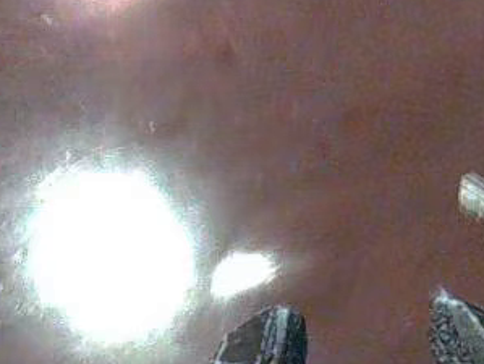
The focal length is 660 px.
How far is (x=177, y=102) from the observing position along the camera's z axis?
0.729 feet

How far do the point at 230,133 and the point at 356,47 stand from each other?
53 millimetres

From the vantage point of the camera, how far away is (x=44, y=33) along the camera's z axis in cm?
24.7

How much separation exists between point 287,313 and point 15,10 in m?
0.195

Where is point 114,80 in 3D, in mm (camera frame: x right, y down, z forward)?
(-43, -34, 231)

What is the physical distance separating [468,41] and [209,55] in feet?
0.286

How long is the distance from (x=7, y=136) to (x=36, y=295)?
6.0 centimetres

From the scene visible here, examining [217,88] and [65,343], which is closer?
[65,343]

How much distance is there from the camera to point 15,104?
0.760 feet

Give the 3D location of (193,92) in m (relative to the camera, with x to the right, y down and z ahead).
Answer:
(-0.016, -0.029, 0.223)

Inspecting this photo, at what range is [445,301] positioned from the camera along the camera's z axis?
104 mm

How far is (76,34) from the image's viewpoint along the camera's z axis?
0.244 metres

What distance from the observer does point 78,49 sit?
0.790ft

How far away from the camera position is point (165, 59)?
0.763ft

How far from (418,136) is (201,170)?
2.68 inches

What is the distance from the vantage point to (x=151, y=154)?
213 mm

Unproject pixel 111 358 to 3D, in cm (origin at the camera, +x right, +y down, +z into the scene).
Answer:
(-3.6, 4.8, 17.8)

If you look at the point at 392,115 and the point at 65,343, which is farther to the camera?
the point at 392,115

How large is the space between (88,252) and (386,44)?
11.8cm

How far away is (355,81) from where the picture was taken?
21.7cm
